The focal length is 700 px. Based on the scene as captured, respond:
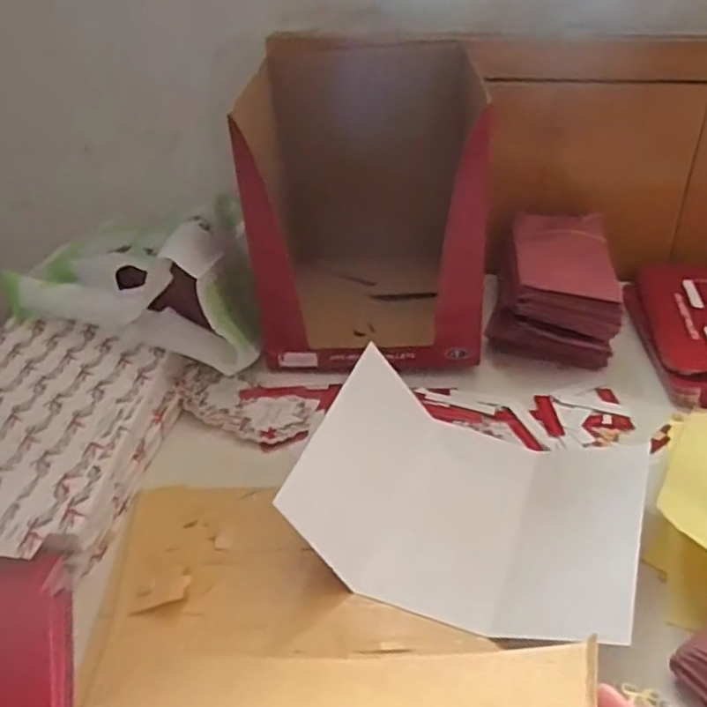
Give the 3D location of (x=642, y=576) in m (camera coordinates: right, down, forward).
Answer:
(0.195, 0.150, 0.472)

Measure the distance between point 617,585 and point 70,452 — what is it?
38.6cm

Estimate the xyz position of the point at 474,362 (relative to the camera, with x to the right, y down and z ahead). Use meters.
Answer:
(0.114, 0.009, 0.657)

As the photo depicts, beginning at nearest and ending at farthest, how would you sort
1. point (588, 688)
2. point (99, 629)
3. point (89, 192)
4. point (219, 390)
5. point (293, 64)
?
point (588, 688) → point (99, 629) → point (219, 390) → point (293, 64) → point (89, 192)

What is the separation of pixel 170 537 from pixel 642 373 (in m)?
0.45

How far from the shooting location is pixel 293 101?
0.78 m

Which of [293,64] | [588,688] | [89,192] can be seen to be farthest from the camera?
[89,192]

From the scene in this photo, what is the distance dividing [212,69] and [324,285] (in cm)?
26.1

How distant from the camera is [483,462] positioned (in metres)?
0.53

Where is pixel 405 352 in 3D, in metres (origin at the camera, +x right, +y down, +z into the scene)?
(0.049, -0.001, 0.655)

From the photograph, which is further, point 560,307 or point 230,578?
point 560,307

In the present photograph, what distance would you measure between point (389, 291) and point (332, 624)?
1.322 ft

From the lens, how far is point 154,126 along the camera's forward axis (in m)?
0.82

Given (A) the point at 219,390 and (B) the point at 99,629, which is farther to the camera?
(A) the point at 219,390

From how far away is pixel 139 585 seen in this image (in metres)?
0.46

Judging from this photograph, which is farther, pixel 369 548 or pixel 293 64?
pixel 293 64

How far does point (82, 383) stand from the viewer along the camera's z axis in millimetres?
586

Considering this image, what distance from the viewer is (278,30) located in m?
0.74

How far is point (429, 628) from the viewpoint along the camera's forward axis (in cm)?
41.7

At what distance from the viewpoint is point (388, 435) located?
51.4 cm

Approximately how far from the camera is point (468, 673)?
11.56 inches

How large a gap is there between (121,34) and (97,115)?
115 mm

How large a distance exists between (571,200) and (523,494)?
0.39 meters
